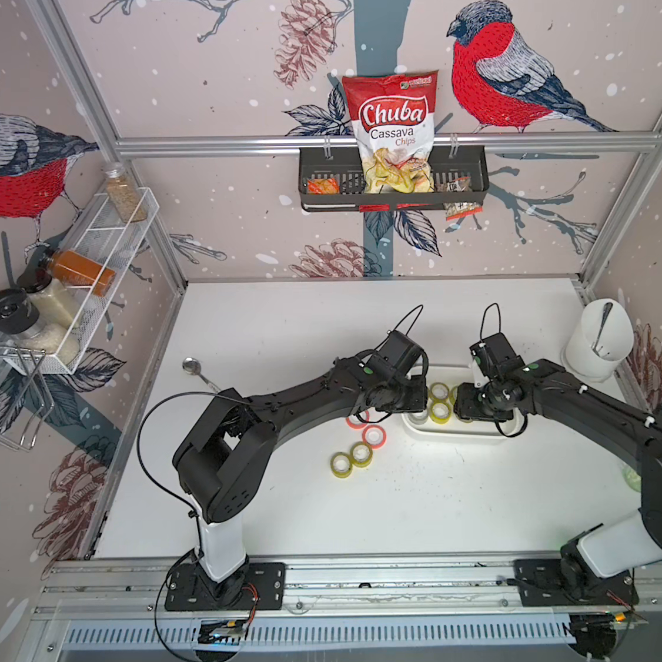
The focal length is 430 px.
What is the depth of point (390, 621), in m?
0.72
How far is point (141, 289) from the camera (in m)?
1.11
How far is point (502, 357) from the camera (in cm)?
71.7
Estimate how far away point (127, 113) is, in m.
0.90
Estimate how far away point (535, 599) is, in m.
0.73
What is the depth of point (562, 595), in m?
0.72
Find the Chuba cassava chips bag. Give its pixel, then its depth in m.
(392, 114), 0.820 m
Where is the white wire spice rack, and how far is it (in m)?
(54, 334), 0.644 m
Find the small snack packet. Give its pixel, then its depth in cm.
(451, 211), 91.2 cm
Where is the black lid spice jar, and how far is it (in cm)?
(16, 313), 58.4 cm
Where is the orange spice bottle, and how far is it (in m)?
(67, 266), 0.720 m
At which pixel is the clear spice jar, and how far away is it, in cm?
(126, 191), 85.8 cm
